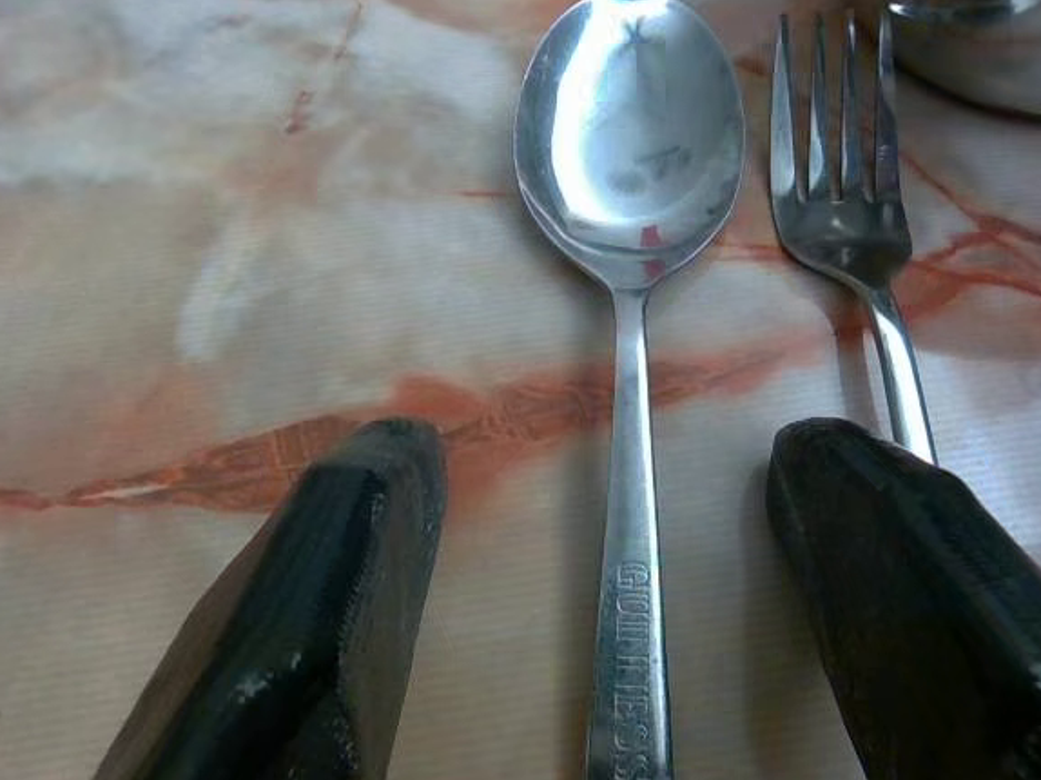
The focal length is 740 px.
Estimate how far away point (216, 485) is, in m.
0.111
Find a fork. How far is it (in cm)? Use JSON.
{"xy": [858, 231], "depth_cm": 12.9}
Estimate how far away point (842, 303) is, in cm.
12.4
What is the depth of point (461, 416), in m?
0.116
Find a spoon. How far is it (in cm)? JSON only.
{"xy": [626, 231], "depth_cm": 12.4}
